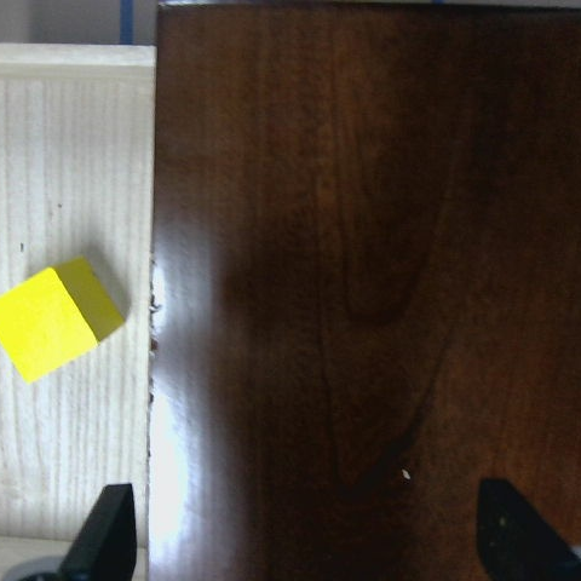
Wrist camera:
How does the arm need to move the fingertips, in the gripper frame, to reach the wooden box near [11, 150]?
a. right 163 mm; up 122 mm; forward 191 mm
b. right 163 mm; down 122 mm; forward 191 mm
c. left 163 mm; up 122 mm; forward 191 mm
d. left 163 mm; down 122 mm; forward 191 mm
c
